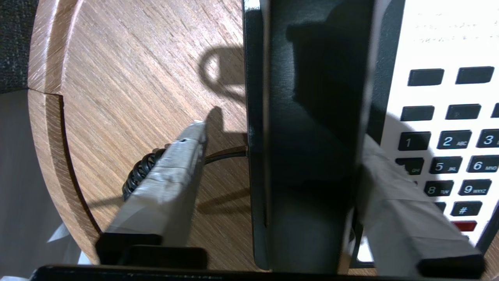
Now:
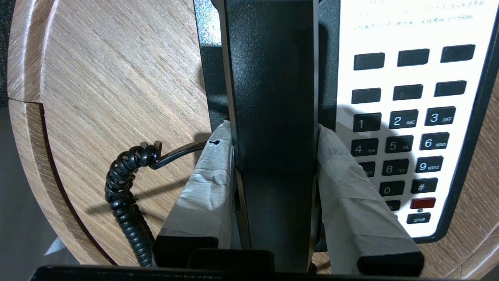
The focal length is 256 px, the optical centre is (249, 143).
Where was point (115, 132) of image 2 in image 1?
[135, 130]
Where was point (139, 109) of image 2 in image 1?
[162, 108]
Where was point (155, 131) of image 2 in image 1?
[177, 132]
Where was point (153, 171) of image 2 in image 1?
hidden
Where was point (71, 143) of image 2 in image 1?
[89, 139]
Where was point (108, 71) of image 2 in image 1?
[133, 66]
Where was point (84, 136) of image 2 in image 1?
[102, 132]
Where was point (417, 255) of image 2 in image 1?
on the gripper
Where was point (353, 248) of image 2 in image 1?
on the gripper
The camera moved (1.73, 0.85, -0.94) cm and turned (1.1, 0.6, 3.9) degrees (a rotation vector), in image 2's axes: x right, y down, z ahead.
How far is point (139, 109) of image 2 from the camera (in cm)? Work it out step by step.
In image 1: (162, 108)
Lens distortion: small
Corrected for the turn = (162, 108) rotated by (-1.1, -0.6, -3.9) degrees = (157, 119)
Shift in x = 157 - 139 = 18 px
Pixels from centre = 157 - 249 = -92 px
Depth = (focal length * move right - pixels from centre * move ahead) / shift = (256 * 1.73 - (-92) * (-0.94)) / 18 = (442.88 - 86.48) / 18 = 356.4 / 18 = 19.8 cm
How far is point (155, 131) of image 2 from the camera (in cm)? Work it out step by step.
In image 1: (177, 132)
Lens distortion: small
Corrected for the turn = (177, 132) rotated by (-1.1, -0.6, -3.9) degrees = (174, 142)
Shift in x = 174 - 155 = 19 px
Pixels from centre = 174 - 249 = -75 px
Depth = (focal length * move right - pixels from centre * move ahead) / shift = (256 * 1.73 - (-75) * (-0.94)) / 19 = (442.88 - 70.5) / 19 = 372.38 / 19 = 19.6 cm
